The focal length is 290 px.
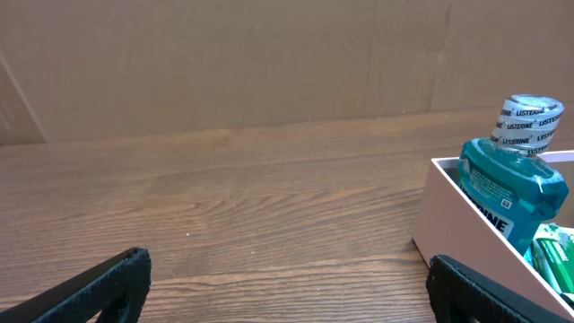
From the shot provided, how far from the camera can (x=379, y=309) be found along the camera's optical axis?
0.254m

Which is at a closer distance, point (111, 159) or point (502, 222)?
point (502, 222)

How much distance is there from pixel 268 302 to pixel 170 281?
10.3 cm

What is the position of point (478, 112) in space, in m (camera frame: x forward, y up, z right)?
(0.623, 0.108, 0.410)

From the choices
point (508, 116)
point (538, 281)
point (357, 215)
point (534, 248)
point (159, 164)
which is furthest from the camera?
point (159, 164)

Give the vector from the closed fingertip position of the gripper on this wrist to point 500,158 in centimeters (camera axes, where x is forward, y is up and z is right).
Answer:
(11.3, 3.7, 15.4)

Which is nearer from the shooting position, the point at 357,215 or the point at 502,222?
the point at 502,222

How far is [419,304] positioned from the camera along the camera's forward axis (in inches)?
10.09

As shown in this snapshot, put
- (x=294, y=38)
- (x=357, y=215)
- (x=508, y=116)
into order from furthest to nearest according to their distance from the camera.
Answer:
(x=294, y=38), (x=357, y=215), (x=508, y=116)

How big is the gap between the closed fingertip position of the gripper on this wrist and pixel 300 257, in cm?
22.4

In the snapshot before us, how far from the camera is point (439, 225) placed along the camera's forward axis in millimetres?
260

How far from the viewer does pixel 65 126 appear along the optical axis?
57.1 centimetres

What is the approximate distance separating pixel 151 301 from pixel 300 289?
141mm

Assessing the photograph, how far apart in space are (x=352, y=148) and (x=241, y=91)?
240 mm

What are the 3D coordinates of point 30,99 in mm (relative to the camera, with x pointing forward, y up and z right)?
(537, 118, -480)

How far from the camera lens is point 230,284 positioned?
282 mm

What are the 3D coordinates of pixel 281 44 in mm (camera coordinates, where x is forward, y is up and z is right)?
(533, 216, -13)

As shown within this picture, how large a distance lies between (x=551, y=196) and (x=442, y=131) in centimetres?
39.7

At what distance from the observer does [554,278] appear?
0.806ft

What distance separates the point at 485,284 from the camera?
0.071 meters

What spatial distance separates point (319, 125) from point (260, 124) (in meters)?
0.123

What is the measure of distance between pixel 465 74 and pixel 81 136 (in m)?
0.799

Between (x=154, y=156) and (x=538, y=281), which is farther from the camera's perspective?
(x=154, y=156)

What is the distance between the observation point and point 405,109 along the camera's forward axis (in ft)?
2.056

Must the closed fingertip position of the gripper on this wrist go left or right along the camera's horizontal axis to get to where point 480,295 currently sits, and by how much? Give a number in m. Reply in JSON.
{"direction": "right", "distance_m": 0.048}

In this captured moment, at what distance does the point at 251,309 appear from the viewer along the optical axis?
0.259 m

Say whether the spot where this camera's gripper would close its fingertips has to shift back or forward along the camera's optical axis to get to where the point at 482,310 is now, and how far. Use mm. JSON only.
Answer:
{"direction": "back", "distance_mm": 26}
